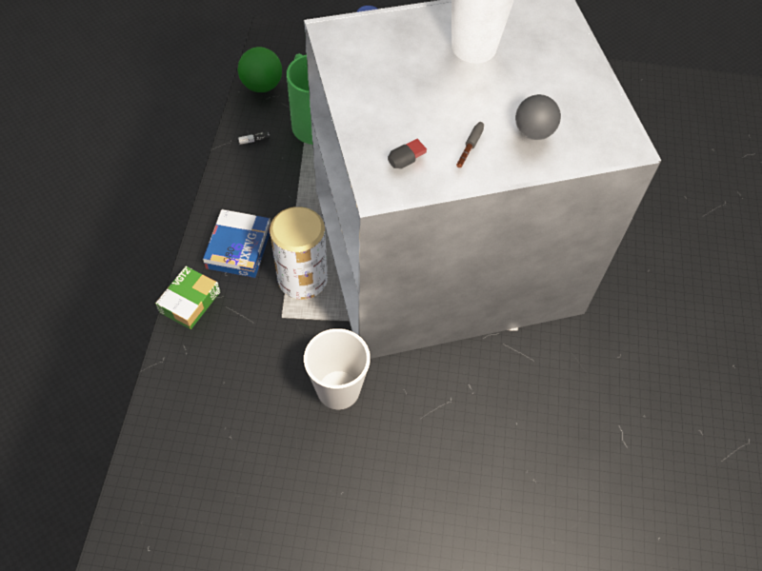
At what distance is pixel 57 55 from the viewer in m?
2.232

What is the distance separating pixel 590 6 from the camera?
239.2 centimetres

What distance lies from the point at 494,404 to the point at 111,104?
156.0cm

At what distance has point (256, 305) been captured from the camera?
106.1 cm

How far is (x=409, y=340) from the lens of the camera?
3.300ft

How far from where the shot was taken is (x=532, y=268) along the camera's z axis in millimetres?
926

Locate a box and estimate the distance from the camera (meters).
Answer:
(188, 297), 1.035 meters

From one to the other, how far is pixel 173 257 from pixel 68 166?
40.1cm

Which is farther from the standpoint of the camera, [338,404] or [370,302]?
[338,404]

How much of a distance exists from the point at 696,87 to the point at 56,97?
162.3 centimetres

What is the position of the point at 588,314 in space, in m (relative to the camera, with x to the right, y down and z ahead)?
(0.272, 0.038, 1.067)

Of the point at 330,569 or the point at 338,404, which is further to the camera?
the point at 338,404

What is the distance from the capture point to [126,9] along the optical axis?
2332 mm

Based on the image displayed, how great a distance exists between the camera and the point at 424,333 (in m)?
1.000

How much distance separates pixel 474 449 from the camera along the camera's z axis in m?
0.968

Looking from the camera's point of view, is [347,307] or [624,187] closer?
[624,187]

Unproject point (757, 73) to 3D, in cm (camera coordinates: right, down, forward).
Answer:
(105.2, -59.2, 226.6)

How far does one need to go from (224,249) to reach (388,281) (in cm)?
29.9
